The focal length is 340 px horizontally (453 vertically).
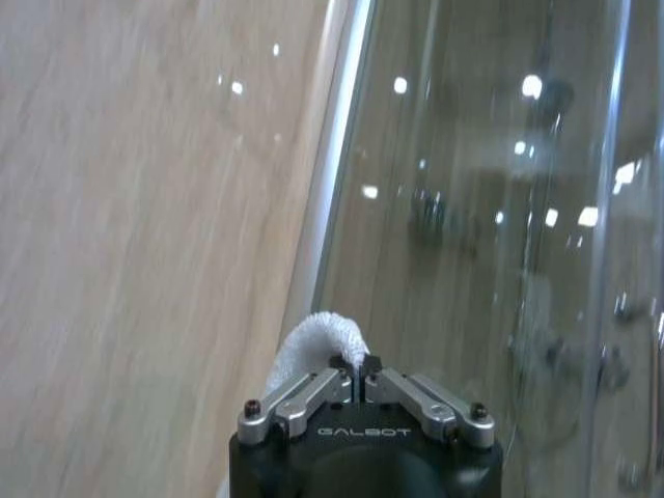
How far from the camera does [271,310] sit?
43.1cm

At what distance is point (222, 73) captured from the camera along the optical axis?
320mm

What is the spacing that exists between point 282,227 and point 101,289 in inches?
8.85

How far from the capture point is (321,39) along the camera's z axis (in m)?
0.47

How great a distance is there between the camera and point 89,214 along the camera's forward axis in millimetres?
228

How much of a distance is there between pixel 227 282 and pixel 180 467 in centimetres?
14.0

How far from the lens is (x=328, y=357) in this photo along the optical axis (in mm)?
201

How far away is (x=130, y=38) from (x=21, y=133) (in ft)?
0.28

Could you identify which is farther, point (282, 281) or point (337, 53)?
point (337, 53)

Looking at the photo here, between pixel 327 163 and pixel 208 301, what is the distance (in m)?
0.24

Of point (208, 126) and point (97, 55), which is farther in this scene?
point (208, 126)

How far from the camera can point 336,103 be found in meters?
0.51

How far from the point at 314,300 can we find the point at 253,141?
18.4 cm

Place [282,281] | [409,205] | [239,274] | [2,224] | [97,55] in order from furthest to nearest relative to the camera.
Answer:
[409,205], [282,281], [239,274], [97,55], [2,224]

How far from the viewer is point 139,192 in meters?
0.26

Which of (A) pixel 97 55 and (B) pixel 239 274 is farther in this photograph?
(B) pixel 239 274

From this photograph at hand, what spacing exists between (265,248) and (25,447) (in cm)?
24.4

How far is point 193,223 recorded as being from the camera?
0.31 metres

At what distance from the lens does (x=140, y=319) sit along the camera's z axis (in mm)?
269

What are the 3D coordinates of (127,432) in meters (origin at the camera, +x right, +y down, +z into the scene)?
(-0.168, 0.108, 0.270)

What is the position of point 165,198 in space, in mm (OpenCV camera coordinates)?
(-142, -34, 278)

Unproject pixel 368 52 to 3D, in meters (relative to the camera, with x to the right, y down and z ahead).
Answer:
(0.053, -0.243, 0.538)

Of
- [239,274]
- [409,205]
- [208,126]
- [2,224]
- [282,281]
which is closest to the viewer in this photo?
[2,224]
